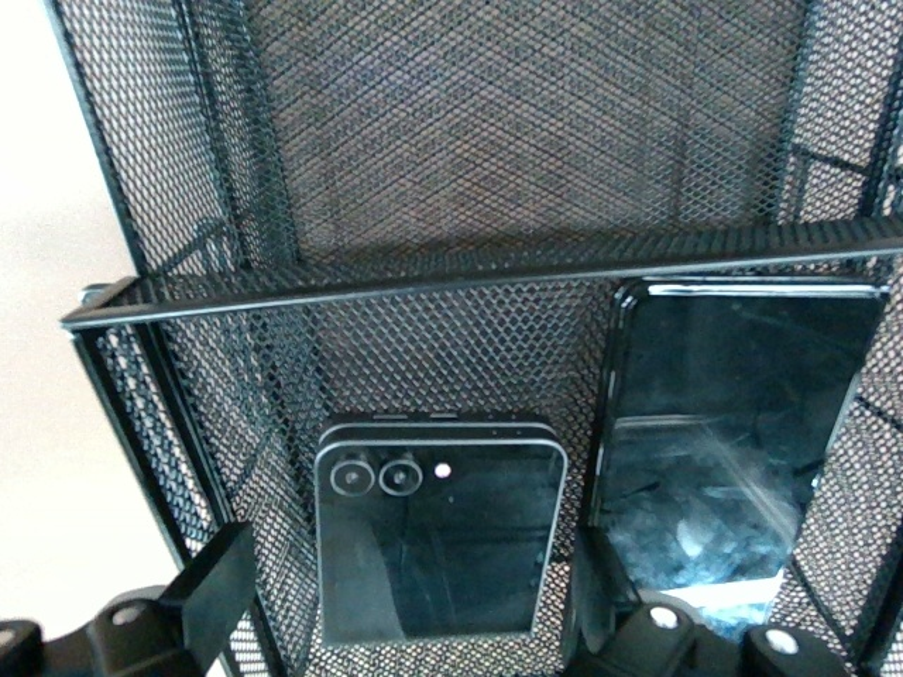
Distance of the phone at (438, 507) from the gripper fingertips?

12 millimetres

